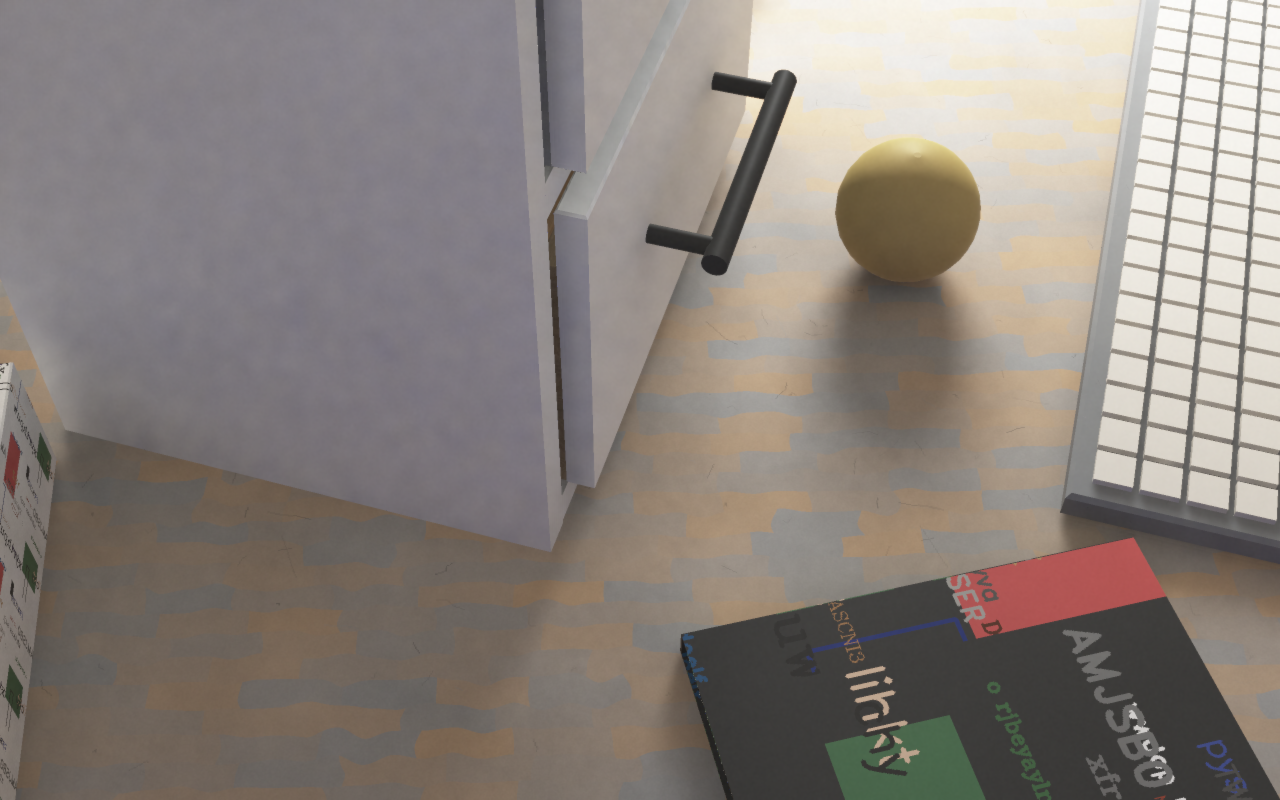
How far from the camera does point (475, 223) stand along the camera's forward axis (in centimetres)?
50.7

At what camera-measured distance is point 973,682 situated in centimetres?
58.5

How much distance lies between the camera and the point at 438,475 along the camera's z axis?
621mm

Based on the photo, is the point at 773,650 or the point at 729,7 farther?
the point at 729,7

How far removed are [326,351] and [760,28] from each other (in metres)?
0.389

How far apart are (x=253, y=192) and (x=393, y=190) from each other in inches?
2.15

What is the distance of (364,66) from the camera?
47.0 cm

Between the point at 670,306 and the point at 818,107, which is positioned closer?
the point at 670,306

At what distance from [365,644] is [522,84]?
0.251 meters

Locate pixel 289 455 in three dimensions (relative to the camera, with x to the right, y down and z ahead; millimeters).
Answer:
(-144, 23, 642)

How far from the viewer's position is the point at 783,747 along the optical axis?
1.861 ft

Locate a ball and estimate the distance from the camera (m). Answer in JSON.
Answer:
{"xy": [908, 209], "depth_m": 0.691}

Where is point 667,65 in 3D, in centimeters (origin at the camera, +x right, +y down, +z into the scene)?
(1.0, -12.7, 59.2)

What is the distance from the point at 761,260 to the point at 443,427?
0.714ft

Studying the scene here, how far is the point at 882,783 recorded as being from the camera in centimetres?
55.8

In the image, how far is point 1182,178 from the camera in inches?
30.07

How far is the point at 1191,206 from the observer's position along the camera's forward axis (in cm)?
75.1

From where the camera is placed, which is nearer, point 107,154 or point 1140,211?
point 107,154
